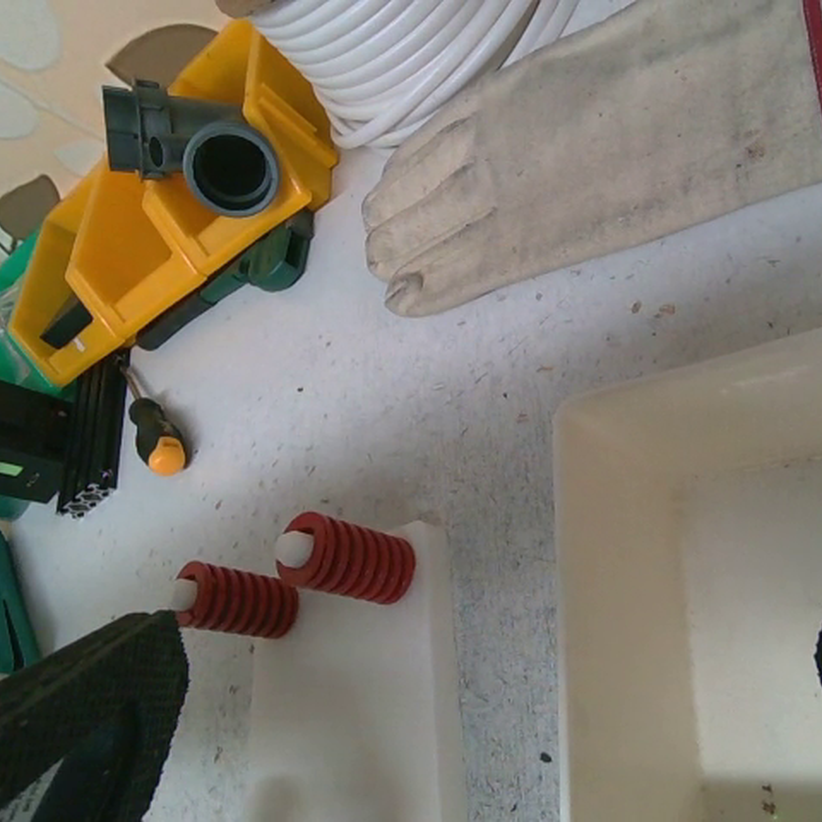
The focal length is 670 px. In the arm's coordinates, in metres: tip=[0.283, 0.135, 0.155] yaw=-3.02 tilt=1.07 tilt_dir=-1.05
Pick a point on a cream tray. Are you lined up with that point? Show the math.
Cream tray: pixel (617, 600)
Going straight down, the gripper lands at: (779, 692)
Offset right in the image ≈ -0.029 m
Offset up in the image ≈ 0.025 m
Image right, in the arm's axes = (cos(yaw), sin(yaw)) = (cos(-3.02), sin(-3.02)) = (-0.993, -0.121)
Image up, in the arm's axes = (-sin(yaw), cos(yaw)) = (0.121, -0.993)
Move = offset right × image right + offset up × image up = -0.029 × (-0.993, -0.121) + 0.025 × (0.121, -0.993) = (0.032, -0.021) m
Goal = tip + move = (0.283, 0.135) + (0.032, -0.021) = (0.315, 0.114) m
Length of the move = √(0.032² + (-0.021)²) = 0.038 m
Lined up (within 0.02 m)? 0.038 ≥ 0.02, so no
